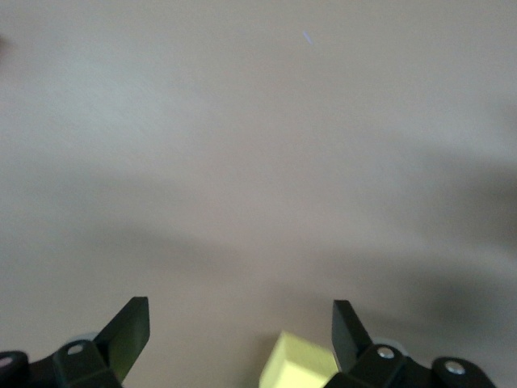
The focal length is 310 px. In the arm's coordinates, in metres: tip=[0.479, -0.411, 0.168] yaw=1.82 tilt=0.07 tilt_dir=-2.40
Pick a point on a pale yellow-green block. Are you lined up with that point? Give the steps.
Pale yellow-green block: pixel (299, 363)
Spot straight below the gripper: (257, 251)
Error right in the picture ≈ 0.040 m
Error up in the picture ≈ -0.098 m
Picture right, in the arm's axes = (cos(yaw), sin(yaw)) = (cos(1.82), sin(1.82)) = (-0.247, 0.969)
Picture up, in the arm's axes = (-sin(yaw), cos(yaw)) = (-0.969, -0.247)
Move = error right * picture right + error up * picture up = 0.040 * (-0.247, 0.969) + (-0.098) * (-0.969, -0.247) = (0.085, 0.063) m
New position = tip + move = (0.479, -0.411) + (0.085, 0.063) = (0.564, -0.348) m
Distance to move = sqrt(0.085^2 + 0.063^2) = 0.106 m
Lined up (within 0.02 m)? 0.106 >= 0.02, so no
